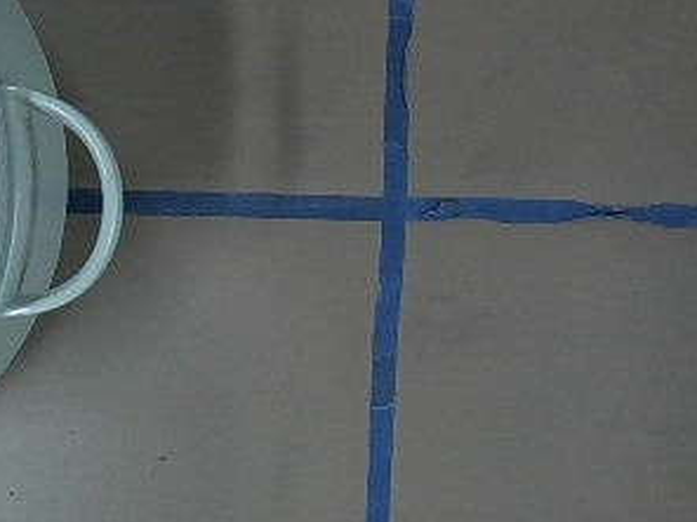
Relative to the camera, the surface at 460,459 sits at a depth of 0.466 metres.
The surface at 267,330 lies at roughly 0.454 metres from the camera.
The surface at 629,19 has a depth from the camera of 0.457 metres.
Measured in 3D, the distance from the surface at 347,363 to the surface at 460,459 is 0.064 metres.
The distance from the camera to the surface at 669,90 is 0.461 metres.
